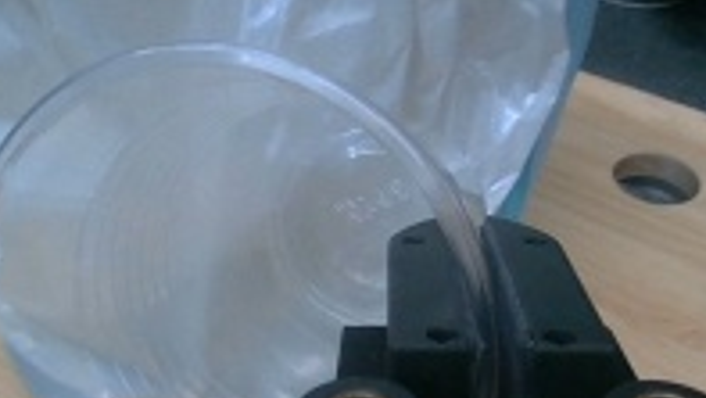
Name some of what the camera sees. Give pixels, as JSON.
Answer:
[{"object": "clear cup", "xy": [209, 267]}]

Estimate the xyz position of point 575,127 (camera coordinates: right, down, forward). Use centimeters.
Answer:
(14.1, -4.5, 49.3)

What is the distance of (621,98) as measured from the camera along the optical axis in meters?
0.517

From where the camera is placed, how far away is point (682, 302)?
1.219ft

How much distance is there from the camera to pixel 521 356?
0.250 feet

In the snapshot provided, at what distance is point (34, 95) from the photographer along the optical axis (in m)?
0.191

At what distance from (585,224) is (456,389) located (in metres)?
0.361

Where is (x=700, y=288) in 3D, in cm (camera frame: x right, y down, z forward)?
(17.3, 4.5, 37.8)

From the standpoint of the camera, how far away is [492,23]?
0.730 feet

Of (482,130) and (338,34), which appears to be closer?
(338,34)

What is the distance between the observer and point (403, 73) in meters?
0.206

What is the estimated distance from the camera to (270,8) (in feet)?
0.580

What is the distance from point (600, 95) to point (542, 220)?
0.142 m

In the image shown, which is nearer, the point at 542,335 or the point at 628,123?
the point at 542,335

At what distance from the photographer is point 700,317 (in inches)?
14.34

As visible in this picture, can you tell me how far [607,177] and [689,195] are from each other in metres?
0.047

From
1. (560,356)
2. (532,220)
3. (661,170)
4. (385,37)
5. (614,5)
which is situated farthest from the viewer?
(614,5)

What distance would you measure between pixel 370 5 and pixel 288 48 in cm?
2.5
